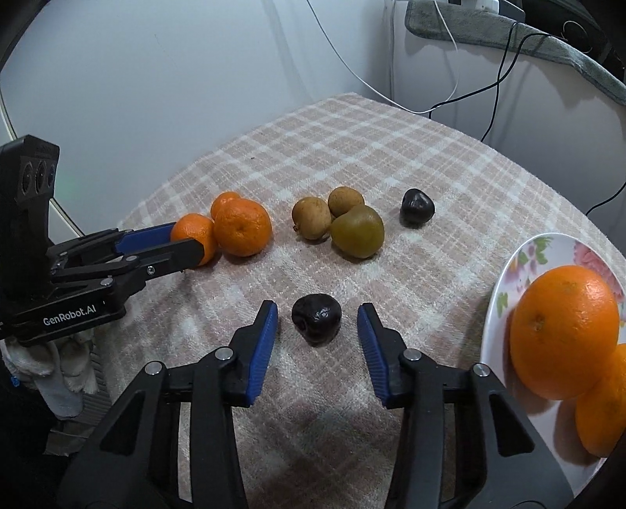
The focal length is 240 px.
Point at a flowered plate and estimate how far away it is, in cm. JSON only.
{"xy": [520, 258], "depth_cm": 9.9}
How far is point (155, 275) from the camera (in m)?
0.114
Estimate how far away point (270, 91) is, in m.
0.289
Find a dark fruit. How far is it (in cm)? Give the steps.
Location: (316, 318)
Edges: (302, 296), (334, 337)
Apparent span = sqrt((334 - 302)^2 + (337 - 296)^2) = 52 px
Actual span: about 2.6 cm
Distance = focal length * actual span / apparent span = 240 * 2.6 / 52 = 12.0 cm
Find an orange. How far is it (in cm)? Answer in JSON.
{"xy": [193, 235], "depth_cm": 14.5}
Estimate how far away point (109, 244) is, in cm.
13.6
